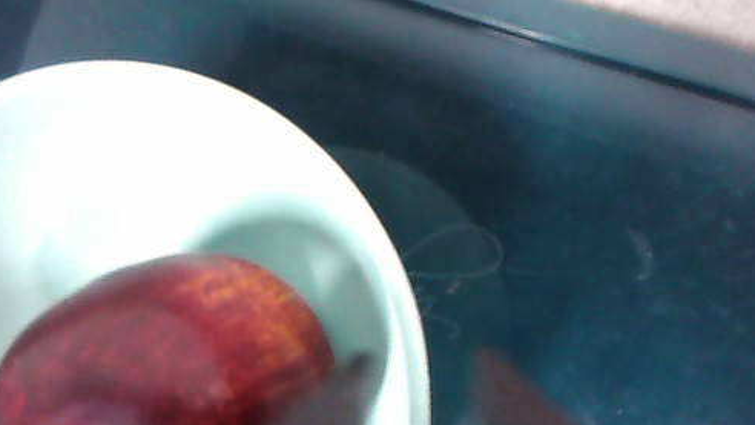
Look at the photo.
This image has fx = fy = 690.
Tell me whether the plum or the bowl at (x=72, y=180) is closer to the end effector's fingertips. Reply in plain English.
In the comparison of the plum and the bowl, the gripper's nearest is the plum.
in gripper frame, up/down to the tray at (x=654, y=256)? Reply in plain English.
The end-effector-frame vertical offset from the gripper line to the tray comes out to 0.006 metres up.
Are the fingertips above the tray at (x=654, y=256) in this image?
No.
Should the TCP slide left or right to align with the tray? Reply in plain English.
Relative to the end effector, the tray falls on the right.
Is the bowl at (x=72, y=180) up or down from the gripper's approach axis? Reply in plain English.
In the end effector's frame, pointing straight at the bowl at (x=72, y=180) requires the gripper to move up.
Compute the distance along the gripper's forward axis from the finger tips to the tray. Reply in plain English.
Moving straight along its axis, the tool tip reaches the level of the tray after 0.036 metres.
